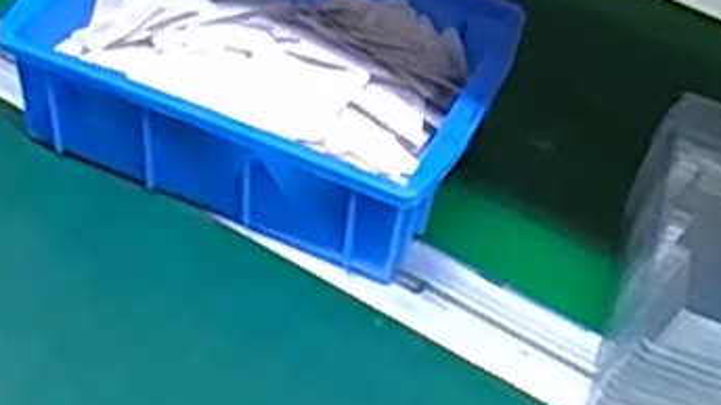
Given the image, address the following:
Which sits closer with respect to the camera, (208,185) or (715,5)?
(715,5)

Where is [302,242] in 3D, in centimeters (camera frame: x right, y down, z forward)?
(-2.5, 1.7, 54.6)

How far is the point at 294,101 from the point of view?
0.54 meters

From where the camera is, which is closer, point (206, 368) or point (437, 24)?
point (206, 368)

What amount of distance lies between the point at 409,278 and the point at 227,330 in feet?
0.27

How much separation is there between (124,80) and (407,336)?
0.16m

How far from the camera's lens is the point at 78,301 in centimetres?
53.4

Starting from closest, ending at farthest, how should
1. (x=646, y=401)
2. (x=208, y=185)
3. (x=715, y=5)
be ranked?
(x=715, y=5), (x=646, y=401), (x=208, y=185)

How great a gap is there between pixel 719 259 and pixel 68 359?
0.26 meters

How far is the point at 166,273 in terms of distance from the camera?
55.1 centimetres

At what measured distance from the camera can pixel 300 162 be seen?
518 mm

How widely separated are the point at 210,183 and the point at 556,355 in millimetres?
162

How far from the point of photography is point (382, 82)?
1.823 feet

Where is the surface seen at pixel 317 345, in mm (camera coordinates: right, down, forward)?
(-18, 59, 528)

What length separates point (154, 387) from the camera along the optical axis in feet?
1.68

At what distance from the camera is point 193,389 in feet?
1.68

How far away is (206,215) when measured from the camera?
568mm

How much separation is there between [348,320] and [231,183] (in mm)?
75

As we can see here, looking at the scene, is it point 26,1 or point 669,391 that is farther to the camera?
point 26,1

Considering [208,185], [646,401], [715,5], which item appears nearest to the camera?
[715,5]

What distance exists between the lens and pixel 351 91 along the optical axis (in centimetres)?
54.7

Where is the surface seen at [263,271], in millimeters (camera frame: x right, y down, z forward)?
(-42, 30, 553)

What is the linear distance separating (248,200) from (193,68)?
0.07 m
